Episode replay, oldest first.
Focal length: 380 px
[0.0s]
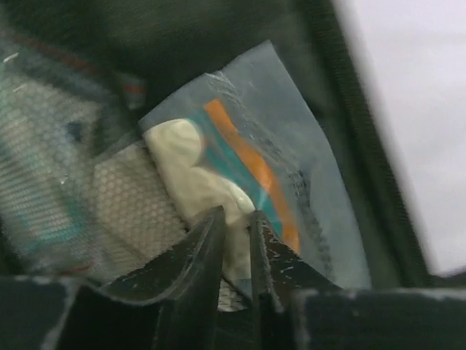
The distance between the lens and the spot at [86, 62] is 14.0 cm.
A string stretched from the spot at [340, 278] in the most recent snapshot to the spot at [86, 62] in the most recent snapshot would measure 12.3 cm.
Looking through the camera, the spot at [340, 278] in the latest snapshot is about 13.9 cm away.
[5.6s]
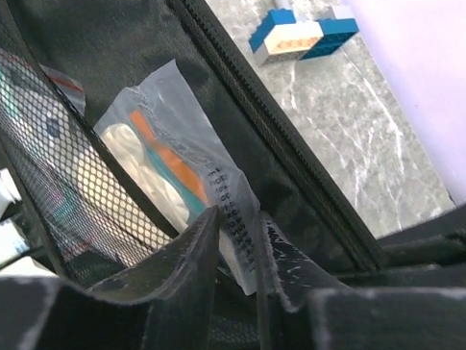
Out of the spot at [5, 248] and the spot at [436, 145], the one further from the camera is the spot at [436, 145].
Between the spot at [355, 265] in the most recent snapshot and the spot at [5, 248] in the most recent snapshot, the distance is 28.1 cm.
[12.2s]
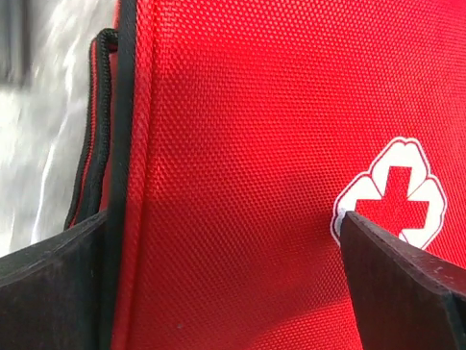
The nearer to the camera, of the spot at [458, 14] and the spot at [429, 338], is the spot at [429, 338].
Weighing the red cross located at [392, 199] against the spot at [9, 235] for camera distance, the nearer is the red cross located at [392, 199].
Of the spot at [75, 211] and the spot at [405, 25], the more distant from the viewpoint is the spot at [75, 211].
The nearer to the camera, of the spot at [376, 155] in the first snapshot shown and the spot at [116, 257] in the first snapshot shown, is the spot at [376, 155] in the first snapshot shown.
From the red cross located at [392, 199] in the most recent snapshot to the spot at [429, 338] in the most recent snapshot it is 9.2 cm.
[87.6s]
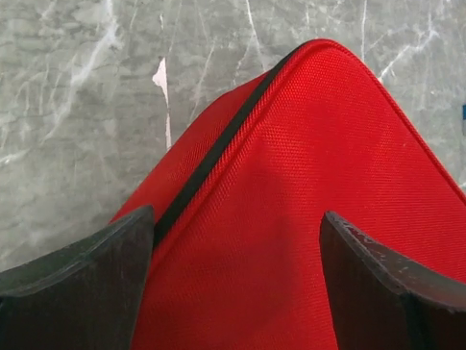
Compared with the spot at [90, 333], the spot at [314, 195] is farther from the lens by 9.8 cm.
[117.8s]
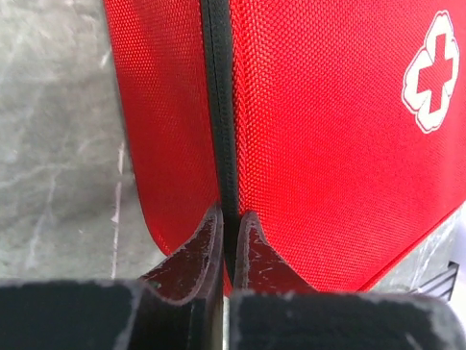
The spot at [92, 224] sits 20.0 cm from the camera.
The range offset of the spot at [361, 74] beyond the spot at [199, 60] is 2.7 cm.
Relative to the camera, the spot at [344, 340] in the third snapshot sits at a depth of 15.9 cm.
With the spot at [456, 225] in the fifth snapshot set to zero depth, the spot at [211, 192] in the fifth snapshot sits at -45.5 cm.
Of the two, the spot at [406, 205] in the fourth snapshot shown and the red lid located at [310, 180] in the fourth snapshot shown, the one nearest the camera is the red lid located at [310, 180] in the fourth snapshot shown.
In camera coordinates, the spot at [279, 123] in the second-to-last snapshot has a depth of 17.9 cm.
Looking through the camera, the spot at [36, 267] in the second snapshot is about 30.8 cm away.
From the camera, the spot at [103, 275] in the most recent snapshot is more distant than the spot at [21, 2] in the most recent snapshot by 5.5 cm.
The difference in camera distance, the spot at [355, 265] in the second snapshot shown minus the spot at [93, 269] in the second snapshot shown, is -10.5 cm.
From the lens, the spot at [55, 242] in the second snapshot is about 25.9 cm away.
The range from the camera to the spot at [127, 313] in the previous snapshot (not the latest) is 12.0 cm.
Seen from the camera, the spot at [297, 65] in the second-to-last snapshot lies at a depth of 18.7 cm.
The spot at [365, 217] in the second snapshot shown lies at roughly 49.4 cm from the camera.
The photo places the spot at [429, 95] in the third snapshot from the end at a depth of 15.8 cm.
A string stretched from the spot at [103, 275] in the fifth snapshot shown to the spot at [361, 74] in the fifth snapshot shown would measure 16.8 cm.
